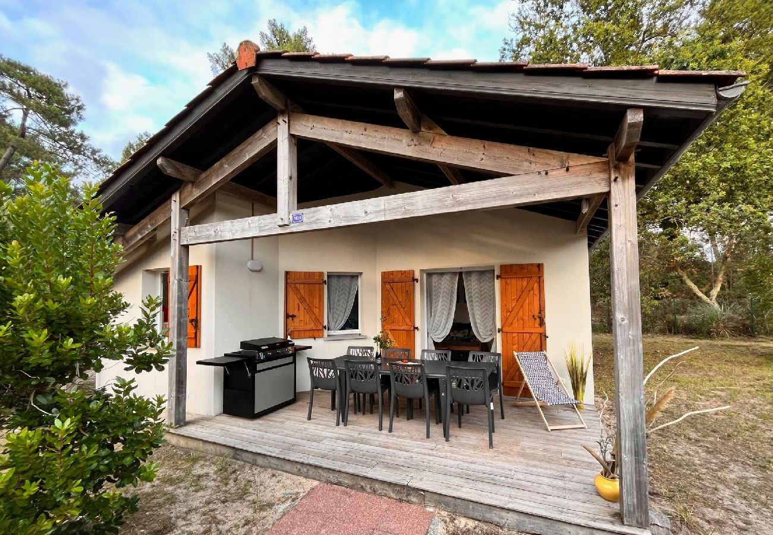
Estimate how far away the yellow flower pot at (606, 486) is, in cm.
249.6
